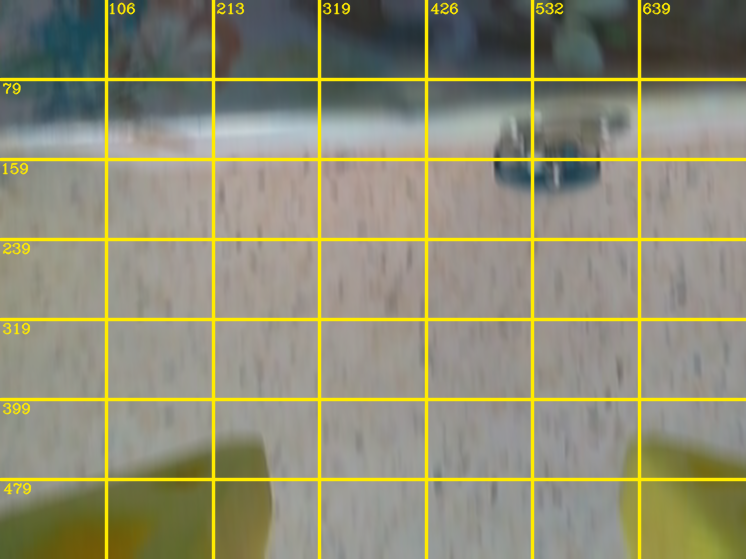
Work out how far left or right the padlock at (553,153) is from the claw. 0.022 m to the right
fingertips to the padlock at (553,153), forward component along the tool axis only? roughly 0.061 m
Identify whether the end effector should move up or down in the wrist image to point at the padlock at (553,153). up
